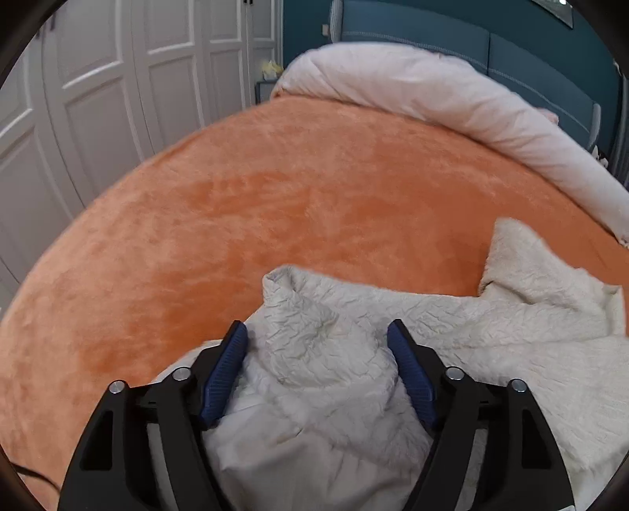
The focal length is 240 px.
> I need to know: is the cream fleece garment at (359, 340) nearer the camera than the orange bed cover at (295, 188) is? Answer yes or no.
yes
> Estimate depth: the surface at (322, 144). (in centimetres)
35.5 centimetres
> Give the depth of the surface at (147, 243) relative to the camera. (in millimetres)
194 millimetres
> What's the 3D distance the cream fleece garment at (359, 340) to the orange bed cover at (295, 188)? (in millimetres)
193 millimetres
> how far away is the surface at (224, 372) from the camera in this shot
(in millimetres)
82 millimetres
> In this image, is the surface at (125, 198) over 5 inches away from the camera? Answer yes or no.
yes
